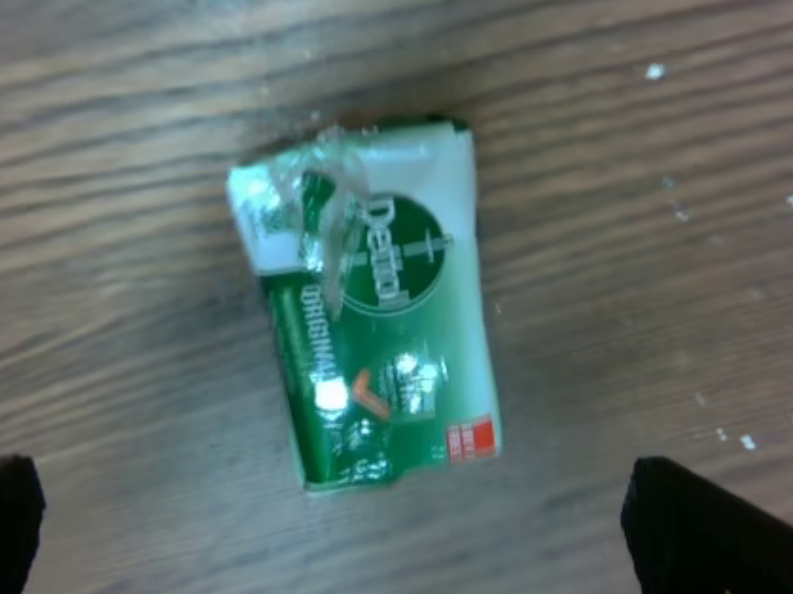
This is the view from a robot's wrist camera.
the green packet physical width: 1.9 in
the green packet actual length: 3.4 in
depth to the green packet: 5.4 in
